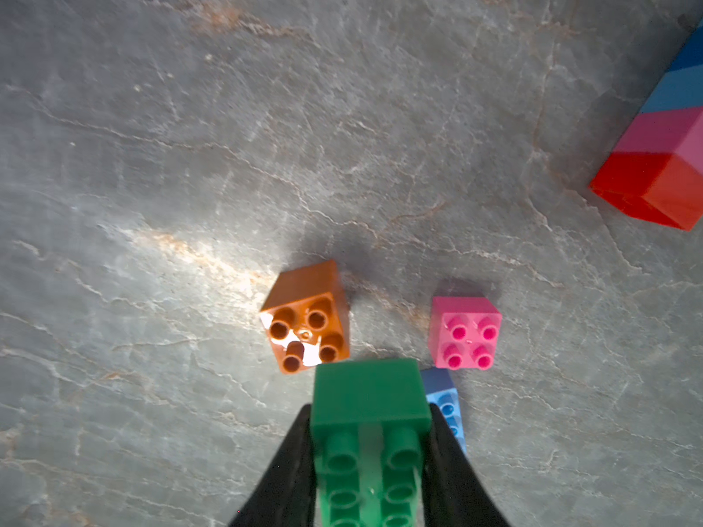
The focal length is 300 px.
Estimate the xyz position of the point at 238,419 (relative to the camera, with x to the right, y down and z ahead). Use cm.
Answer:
(-7.0, 9.0, 19.0)

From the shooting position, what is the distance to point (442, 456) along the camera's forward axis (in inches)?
2.89

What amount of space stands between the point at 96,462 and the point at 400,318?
0.696ft

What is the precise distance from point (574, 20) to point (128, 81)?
0.197 m

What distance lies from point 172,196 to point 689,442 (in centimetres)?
37.7

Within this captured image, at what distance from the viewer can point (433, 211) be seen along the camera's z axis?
0.493 feet

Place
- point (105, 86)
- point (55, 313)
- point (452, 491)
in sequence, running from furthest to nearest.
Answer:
1. point (55, 313)
2. point (105, 86)
3. point (452, 491)

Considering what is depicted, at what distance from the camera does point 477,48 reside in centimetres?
12.7

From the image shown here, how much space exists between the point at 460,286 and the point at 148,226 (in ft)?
0.541

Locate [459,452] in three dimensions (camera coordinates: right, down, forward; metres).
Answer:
(0.027, 0.044, 0.074)

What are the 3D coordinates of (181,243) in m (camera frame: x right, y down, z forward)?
(-0.085, -0.010, 0.153)

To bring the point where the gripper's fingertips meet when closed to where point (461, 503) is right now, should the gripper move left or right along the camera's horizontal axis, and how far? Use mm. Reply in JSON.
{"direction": "right", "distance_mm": 17}

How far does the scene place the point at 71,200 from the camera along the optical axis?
0.145 m

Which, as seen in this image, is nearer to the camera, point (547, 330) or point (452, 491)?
point (452, 491)

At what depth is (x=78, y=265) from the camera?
15.6 cm

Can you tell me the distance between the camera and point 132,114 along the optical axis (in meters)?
0.133

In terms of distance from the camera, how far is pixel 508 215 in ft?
0.498

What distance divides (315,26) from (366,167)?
0.058 meters

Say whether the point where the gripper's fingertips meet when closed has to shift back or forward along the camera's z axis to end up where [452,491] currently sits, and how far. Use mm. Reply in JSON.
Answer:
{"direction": "back", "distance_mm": 32}

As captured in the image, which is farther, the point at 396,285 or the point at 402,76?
the point at 396,285

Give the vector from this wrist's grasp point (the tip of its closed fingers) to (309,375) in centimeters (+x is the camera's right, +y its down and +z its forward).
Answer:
(-3.0, 1.4, 8.5)

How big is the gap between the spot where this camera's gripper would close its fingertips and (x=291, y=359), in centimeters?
4.9

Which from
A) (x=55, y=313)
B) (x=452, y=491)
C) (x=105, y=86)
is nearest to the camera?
(x=452, y=491)

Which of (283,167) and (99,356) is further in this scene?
(99,356)

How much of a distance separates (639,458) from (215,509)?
12.27 inches

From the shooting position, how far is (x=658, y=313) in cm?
17.4

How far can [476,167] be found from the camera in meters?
0.143
